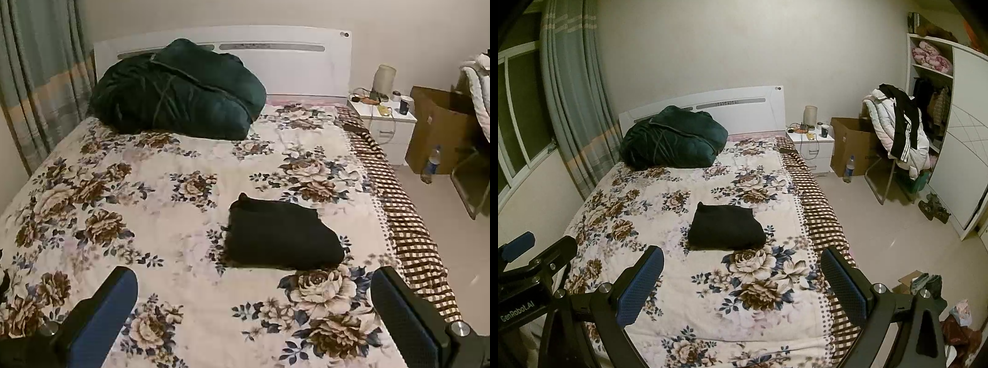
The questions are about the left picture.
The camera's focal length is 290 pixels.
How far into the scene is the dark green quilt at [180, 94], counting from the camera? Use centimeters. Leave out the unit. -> 130.1
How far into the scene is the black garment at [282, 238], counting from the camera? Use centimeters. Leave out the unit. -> 85.8
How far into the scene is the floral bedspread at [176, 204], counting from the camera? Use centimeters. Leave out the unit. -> 98.9
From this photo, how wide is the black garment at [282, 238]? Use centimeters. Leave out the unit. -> 35.4
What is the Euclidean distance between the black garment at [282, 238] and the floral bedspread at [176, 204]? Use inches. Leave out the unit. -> 15.5
